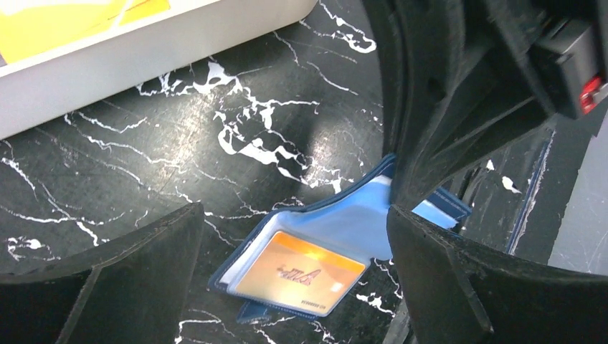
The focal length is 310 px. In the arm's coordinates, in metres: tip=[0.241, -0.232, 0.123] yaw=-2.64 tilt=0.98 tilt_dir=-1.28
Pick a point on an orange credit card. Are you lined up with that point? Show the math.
Orange credit card: pixel (300, 273)
Going straight down, the gripper lands at: (272, 208)
Offset right in the image ~ 0.022 m
Offset up in the image ~ -0.044 m
Image right, in the arm's axes = (cos(yaw), sin(yaw)) = (cos(-2.64), sin(-2.64)) = (-0.877, -0.481)
Image up, in the arm's axes = (-sin(yaw), cos(yaw)) = (0.481, -0.877)
Move = offset right * image right + offset up * image up = 0.022 * (-0.877, -0.481) + (-0.044) * (0.481, -0.877) = (-0.040, 0.028) m
New position = tip + move = (0.241, -0.232) + (-0.040, 0.028) = (0.201, -0.204) m
Length of the move = sqrt((-0.040)**2 + 0.028**2) = 0.049 m
Lined up (within 0.02 m)? 0.049 >= 0.02, so no
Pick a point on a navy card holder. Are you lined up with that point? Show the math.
Navy card holder: pixel (337, 229)
Going straight down, the gripper lands at: (272, 208)
Offset right in the image ~ 0.030 m
Offset up in the image ~ -0.011 m
Image right, in the arm's axes = (cos(yaw), sin(yaw)) = (cos(-2.64), sin(-2.64)) = (-0.877, -0.481)
Image up, in the arm's axes = (-sin(yaw), cos(yaw)) = (0.481, -0.877)
Move = offset right * image right + offset up * image up = 0.030 * (-0.877, -0.481) + (-0.011) * (0.481, -0.877) = (-0.032, -0.005) m
New position = tip + move = (0.241, -0.232) + (-0.032, -0.005) = (0.209, -0.237) m
Length of the move = sqrt((-0.032)**2 + (-0.005)**2) = 0.032 m
Lined up (within 0.02 m)? 0.032 >= 0.02, so no
